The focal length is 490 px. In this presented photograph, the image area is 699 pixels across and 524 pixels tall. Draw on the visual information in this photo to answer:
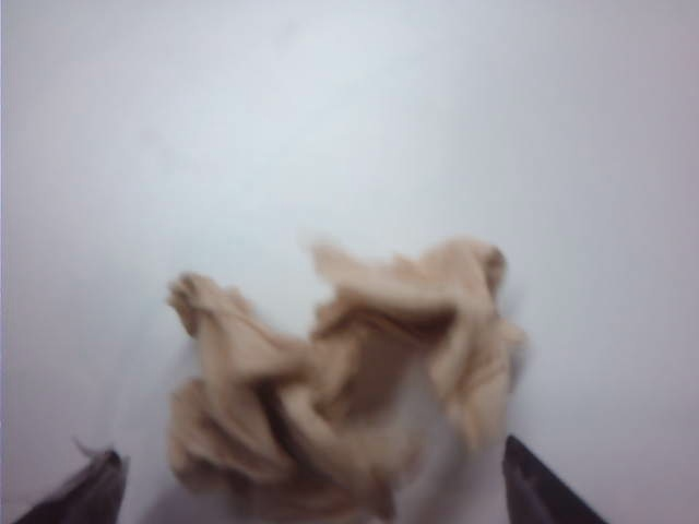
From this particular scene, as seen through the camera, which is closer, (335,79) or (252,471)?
(252,471)

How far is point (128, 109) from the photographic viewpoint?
5.67 inches

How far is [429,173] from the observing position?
0.484 feet

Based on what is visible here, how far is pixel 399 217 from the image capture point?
14.4 cm

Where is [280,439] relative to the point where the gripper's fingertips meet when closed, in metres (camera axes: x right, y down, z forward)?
(-0.008, 0.001, 0.016)

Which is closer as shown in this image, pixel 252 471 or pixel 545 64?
pixel 252 471

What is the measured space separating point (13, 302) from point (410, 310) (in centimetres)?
10.3

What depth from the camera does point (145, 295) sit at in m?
0.133

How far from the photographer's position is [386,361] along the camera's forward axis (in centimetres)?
12.9

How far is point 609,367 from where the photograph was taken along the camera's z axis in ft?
0.457

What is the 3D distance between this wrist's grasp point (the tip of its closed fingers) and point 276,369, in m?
0.021

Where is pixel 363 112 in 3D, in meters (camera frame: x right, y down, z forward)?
(0.001, -0.046, 0.150)

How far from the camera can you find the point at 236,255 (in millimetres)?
138

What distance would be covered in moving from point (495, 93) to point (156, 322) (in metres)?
0.120

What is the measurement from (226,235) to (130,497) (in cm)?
7.0

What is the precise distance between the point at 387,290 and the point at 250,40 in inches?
3.57

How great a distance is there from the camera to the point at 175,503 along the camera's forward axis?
0.123 m

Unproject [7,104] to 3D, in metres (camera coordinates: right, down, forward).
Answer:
(-0.100, -0.045, 0.141)

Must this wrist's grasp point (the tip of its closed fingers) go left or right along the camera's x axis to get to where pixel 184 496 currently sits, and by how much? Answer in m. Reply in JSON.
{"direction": "left", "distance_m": 0.034}

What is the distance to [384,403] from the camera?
5.03 inches

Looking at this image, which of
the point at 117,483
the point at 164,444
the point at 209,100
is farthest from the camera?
the point at 209,100

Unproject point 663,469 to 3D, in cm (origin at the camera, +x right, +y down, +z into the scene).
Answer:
(8.2, 5.6, 13.4)

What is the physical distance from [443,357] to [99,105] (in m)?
0.119

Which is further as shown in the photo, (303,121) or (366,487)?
(303,121)

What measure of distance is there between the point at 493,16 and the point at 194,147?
103 millimetres

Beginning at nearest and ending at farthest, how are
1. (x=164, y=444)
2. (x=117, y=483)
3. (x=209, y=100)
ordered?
1. (x=117, y=483)
2. (x=164, y=444)
3. (x=209, y=100)

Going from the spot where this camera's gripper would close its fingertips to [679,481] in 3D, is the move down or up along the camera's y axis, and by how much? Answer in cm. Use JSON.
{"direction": "down", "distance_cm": 2.1}
